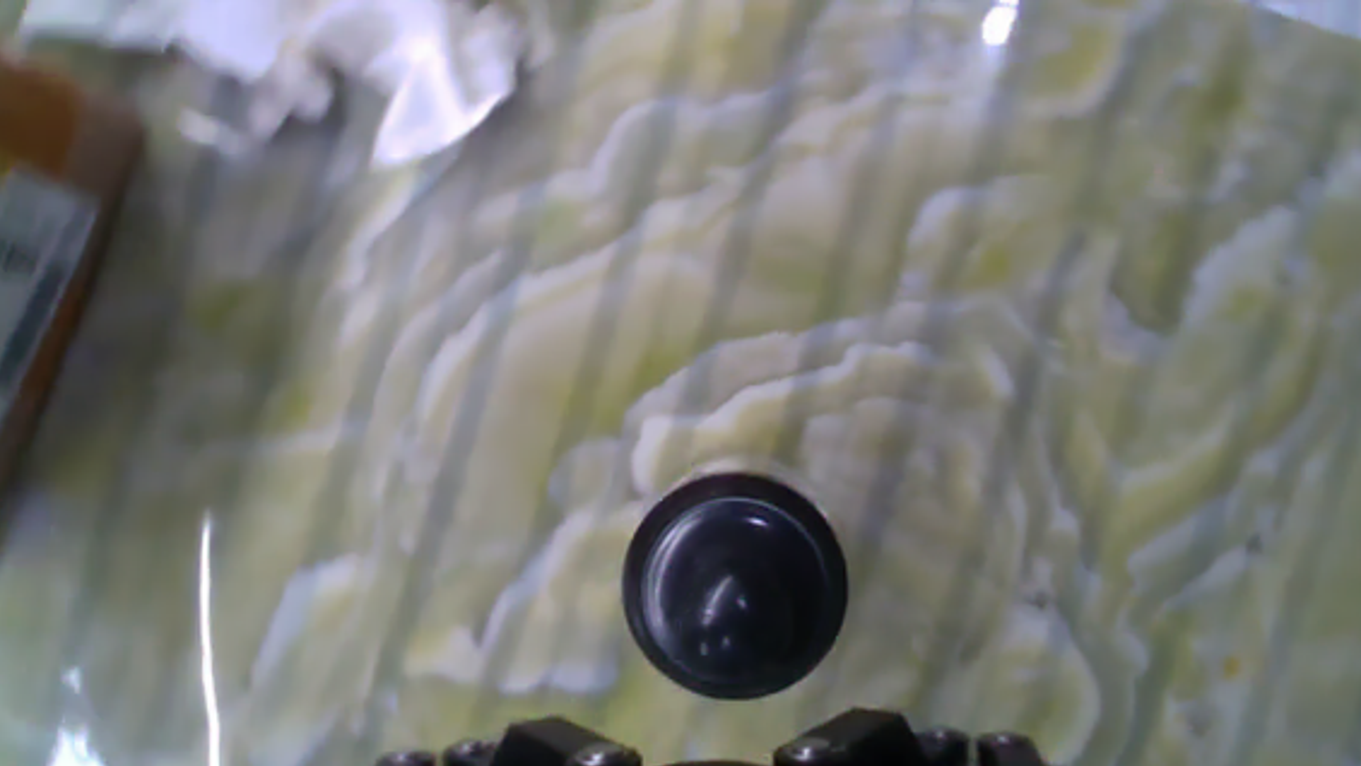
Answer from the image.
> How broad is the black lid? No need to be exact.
6 centimetres
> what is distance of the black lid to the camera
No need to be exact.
29 centimetres
